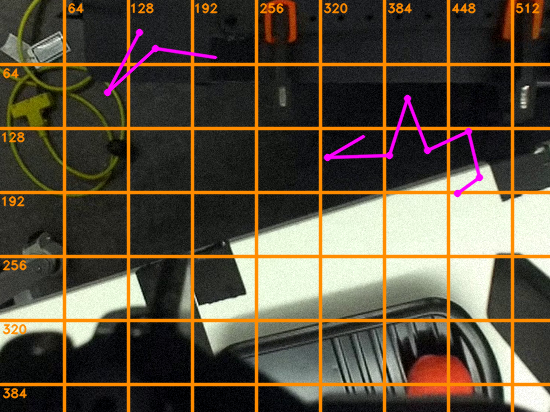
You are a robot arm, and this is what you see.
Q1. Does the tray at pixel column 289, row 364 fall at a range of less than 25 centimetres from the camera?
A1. No

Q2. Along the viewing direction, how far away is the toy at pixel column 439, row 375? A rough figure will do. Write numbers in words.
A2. Forty-eight centimetres

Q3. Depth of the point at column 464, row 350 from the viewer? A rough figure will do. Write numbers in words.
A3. Fifty centimetres

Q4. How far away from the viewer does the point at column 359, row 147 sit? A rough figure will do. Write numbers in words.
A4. One hundred thirty-three centimetres

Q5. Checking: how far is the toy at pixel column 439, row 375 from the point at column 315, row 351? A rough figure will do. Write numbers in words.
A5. Eleven centimetres

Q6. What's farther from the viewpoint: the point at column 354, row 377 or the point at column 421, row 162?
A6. The point at column 421, row 162

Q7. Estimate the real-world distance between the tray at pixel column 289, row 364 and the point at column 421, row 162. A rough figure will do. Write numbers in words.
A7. Eighty-eight centimetres

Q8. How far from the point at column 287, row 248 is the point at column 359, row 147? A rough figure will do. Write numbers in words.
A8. Eighty-five centimetres

